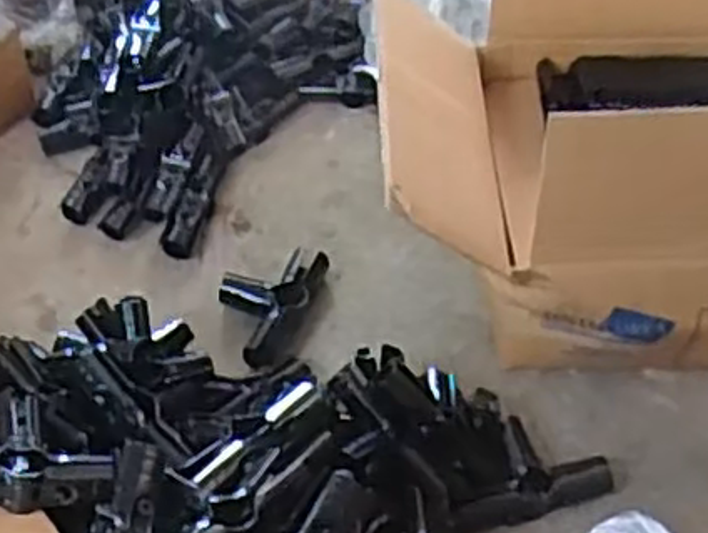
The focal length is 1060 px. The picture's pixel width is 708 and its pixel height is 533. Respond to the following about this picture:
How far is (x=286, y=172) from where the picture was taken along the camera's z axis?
1.149 meters

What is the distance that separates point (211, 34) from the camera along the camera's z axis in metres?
1.202

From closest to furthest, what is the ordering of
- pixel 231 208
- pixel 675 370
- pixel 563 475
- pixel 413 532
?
pixel 413 532, pixel 563 475, pixel 675 370, pixel 231 208

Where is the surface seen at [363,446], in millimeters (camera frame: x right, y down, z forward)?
(7, 141, 827)

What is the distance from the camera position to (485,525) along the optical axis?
2.798ft

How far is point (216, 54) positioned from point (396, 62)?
14.40 inches

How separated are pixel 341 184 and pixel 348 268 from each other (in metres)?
0.125

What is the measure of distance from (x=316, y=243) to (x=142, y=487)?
1.485ft

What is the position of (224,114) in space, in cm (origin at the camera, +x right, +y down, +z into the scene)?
(-13.8, -16.2, 112.6)

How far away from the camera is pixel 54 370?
889mm

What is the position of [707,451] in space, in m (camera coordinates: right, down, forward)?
(0.303, 0.160, 0.931)

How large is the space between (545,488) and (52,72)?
737 millimetres

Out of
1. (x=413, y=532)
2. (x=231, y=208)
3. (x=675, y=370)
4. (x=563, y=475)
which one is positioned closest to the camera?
(x=413, y=532)

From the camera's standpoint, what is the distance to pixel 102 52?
122.0cm

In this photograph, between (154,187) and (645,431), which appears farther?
(154,187)

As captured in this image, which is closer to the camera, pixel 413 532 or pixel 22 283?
pixel 413 532

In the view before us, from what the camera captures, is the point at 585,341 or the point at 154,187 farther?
the point at 154,187

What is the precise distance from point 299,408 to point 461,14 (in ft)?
2.104

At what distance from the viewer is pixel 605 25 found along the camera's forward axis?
1.107 m

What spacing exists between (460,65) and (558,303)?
0.251 metres

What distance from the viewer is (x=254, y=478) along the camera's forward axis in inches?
27.98

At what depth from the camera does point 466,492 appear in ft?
2.793

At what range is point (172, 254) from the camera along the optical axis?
1.039 m
